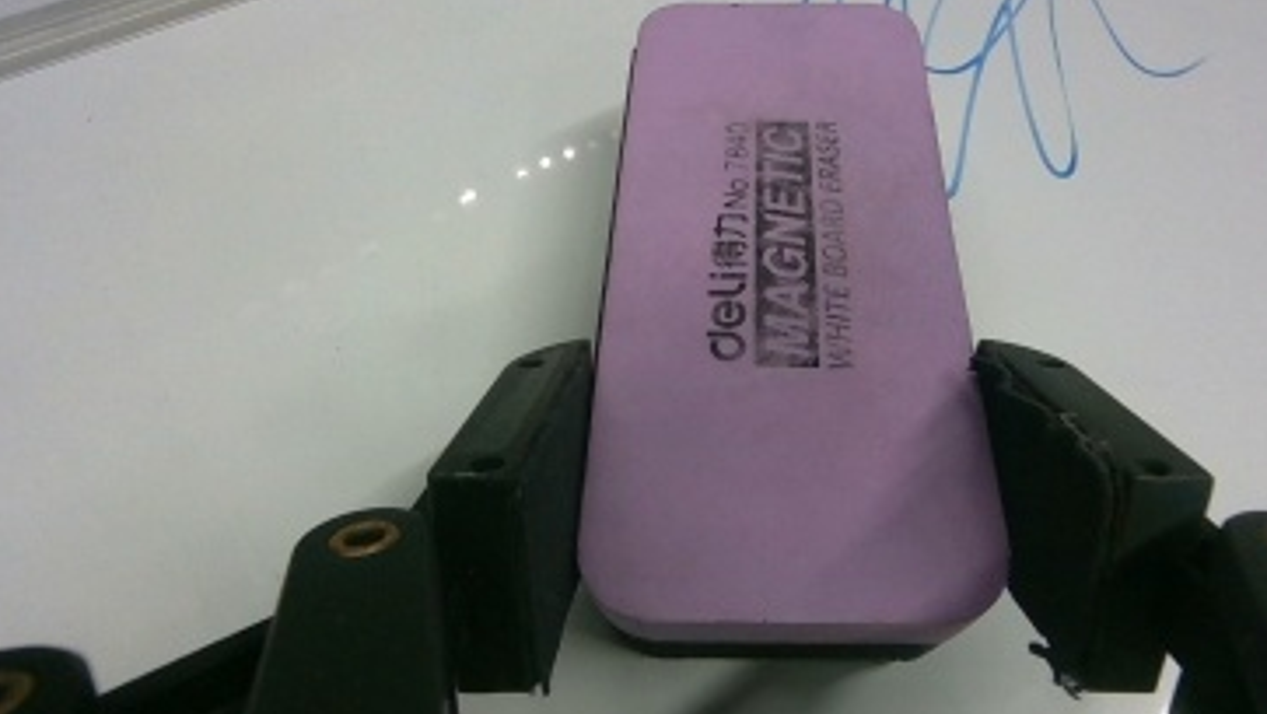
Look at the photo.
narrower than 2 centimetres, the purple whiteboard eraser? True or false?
False

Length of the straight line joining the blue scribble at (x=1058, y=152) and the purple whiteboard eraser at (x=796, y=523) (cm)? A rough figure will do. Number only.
13

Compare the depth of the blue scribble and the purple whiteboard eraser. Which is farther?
blue scribble

